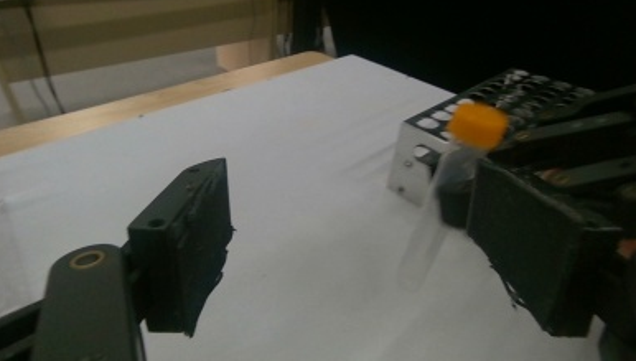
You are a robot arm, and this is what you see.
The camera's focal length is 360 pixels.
I want to know how far the perforated metal rack at 409,167 is from the tube at 437,218. (Unit: inches) Roughly is fine. 6 inches
Please tell me the depth of pixel 266,218 as seen from the camera. (Unit: inches) Roughly is fine. 12 inches
distance camera the tube at 437,218
(Unit: inches) Roughly is fine. 7 inches
How far is pixel 445,218 from me, looking through this camera (inches)? Roughly is fine. 6 inches
I'd like the distance from the camera to the perforated metal rack at 409,167. (Unit: inches) Roughly is fine. 13 inches
Depth to pixel 445,289, please. (Unit: inches) Roughly is fine. 11 inches
If I'm looking through this camera, how far away is pixel 587,287 (inches)? Roughly is fine. 3 inches
How far is pixel 486,88 from me, looking through this camera (inches)? Roughly is fine. 15 inches
